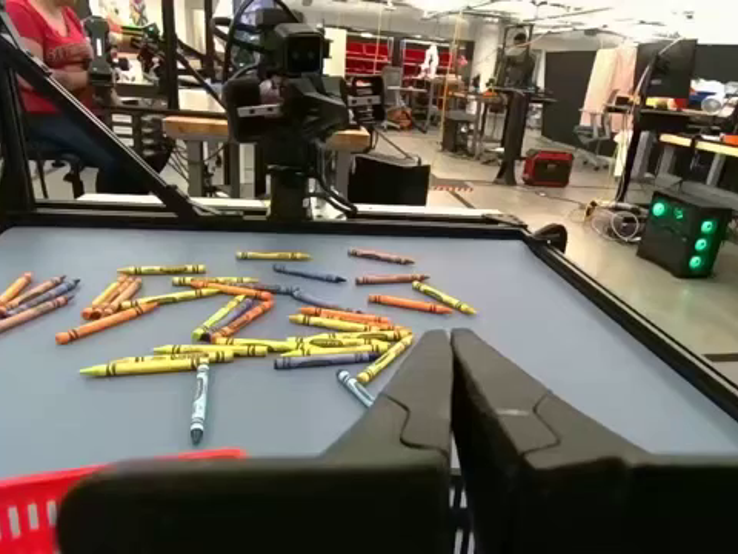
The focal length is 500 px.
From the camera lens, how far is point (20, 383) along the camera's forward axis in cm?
35.7

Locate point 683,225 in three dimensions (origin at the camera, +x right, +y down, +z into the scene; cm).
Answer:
(195.5, -32.1, 298.9)

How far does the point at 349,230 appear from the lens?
749 mm

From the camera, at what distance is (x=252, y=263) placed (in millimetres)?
610

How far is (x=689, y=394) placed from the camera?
390 millimetres

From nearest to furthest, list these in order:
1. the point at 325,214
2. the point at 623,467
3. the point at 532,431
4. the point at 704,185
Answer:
the point at 623,467, the point at 532,431, the point at 325,214, the point at 704,185

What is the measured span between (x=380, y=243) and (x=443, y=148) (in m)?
4.390

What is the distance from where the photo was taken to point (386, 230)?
0.756 meters

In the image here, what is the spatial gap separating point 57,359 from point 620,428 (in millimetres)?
417

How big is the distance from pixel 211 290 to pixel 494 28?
15.839 feet

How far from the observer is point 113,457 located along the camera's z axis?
300 mm

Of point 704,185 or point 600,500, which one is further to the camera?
point 704,185

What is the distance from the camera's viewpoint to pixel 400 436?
0.062 meters

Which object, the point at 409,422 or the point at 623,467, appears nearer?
the point at 623,467

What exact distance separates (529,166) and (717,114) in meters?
1.570

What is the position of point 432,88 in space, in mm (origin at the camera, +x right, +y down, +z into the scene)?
(612, -1799, 4737)

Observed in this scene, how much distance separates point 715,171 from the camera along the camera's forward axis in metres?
3.092

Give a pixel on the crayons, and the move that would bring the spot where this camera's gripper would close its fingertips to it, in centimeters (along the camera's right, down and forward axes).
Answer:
(229,314), offset (-14.7, 1.7, 37.1)
